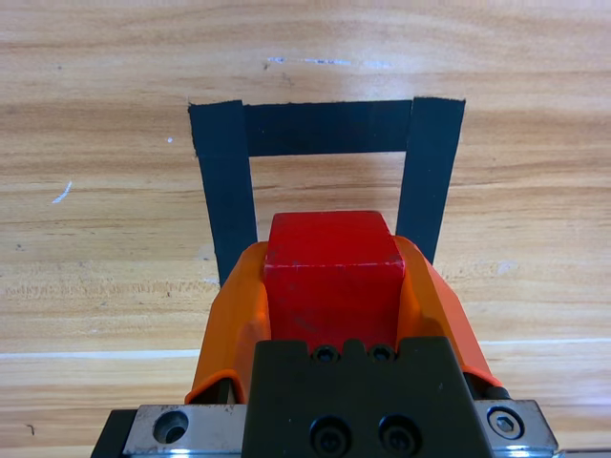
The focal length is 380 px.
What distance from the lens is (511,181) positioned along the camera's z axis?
156mm

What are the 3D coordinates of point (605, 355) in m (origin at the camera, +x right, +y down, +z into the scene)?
(0.173, 0.071, 0.214)

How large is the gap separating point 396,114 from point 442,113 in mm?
17

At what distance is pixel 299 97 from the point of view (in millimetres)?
137

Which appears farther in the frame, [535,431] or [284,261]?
[284,261]

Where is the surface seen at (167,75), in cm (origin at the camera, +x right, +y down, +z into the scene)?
(-4.9, -5.5, 13.2)

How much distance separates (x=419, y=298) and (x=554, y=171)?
3.88 inches

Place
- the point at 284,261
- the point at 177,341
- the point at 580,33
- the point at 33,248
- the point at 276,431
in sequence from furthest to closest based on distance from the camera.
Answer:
the point at 177,341, the point at 33,248, the point at 580,33, the point at 284,261, the point at 276,431

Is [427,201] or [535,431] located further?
[427,201]

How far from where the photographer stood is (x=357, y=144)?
14.6 centimetres

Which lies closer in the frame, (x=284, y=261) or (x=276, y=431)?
(x=276, y=431)

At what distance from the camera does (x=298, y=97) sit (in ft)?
0.450

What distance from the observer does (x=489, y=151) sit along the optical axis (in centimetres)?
14.9

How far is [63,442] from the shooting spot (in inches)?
9.79

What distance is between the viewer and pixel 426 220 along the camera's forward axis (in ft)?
0.540

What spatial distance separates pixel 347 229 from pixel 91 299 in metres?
0.139

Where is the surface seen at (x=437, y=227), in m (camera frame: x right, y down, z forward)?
(0.059, -0.002, 0.167)

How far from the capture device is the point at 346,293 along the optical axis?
0.360ft

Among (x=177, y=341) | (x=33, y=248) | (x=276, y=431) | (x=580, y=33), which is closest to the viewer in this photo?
(x=276, y=431)

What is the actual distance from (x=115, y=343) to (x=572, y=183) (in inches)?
9.21

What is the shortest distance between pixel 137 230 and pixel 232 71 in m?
0.081

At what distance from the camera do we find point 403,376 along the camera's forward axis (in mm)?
71

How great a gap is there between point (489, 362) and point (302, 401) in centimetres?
18.7
